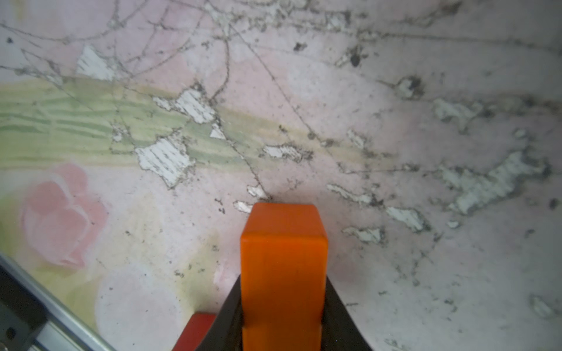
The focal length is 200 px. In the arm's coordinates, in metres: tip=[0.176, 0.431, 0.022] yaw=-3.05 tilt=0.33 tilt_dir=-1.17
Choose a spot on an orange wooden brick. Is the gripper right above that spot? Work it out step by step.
Orange wooden brick: pixel (283, 237)
Spot straight below the gripper: (279, 285)
Error right in the picture ≈ 0.003 m
Error up in the picture ≈ 0.034 m
Picture right, in the arm's axes = (cos(yaw), sin(yaw)) = (cos(-3.05), sin(-3.05)) = (-0.996, -0.091)
Picture up, in the arm's axes = (-sin(yaw), cos(yaw)) = (0.091, -0.996)
Move = error right × picture right + error up × picture up = 0.003 × (-0.996, -0.091) + 0.034 × (0.091, -0.996) = (0.000, -0.034) m
New position = tip + move = (0.176, 0.431) + (0.000, -0.034) = (0.176, 0.397) m
Length of the move = √(0.000² + (-0.034)²) = 0.034 m
Lined up (within 0.02 m)? 0.034 ≥ 0.02, so no
